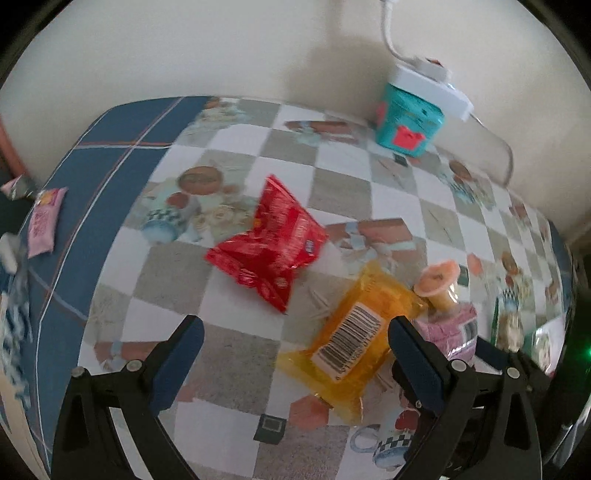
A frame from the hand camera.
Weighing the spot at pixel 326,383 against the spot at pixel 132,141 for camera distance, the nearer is the spot at pixel 326,383.
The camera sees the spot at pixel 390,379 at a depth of 0.152m.
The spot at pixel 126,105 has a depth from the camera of 0.288m.
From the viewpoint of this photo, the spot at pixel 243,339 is 0.156m away.
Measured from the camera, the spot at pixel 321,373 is 0.123m away.
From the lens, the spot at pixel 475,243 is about 0.224m away.
